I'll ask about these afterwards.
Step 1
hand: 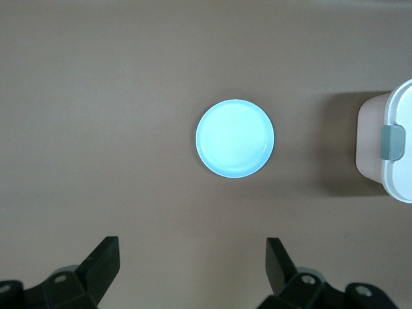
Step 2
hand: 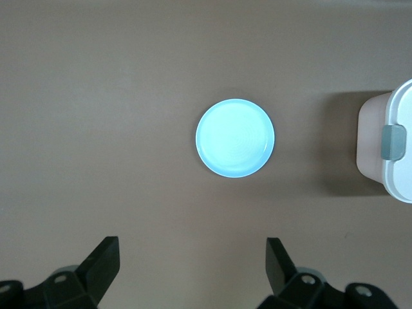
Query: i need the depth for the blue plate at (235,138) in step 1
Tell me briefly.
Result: Looks like 60 cm.
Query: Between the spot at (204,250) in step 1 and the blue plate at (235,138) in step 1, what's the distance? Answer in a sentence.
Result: It's about 30 cm.
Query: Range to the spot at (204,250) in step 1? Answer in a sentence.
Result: It's 64 cm away.
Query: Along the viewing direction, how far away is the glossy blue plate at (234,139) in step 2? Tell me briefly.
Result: Maybe 60 cm.
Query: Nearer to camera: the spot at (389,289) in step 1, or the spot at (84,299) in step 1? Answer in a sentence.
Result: The spot at (84,299) in step 1 is nearer.
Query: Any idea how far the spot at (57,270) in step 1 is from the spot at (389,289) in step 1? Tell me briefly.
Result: Looks like 88 cm.
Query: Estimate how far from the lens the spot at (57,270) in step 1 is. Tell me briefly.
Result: Close to 65 cm.
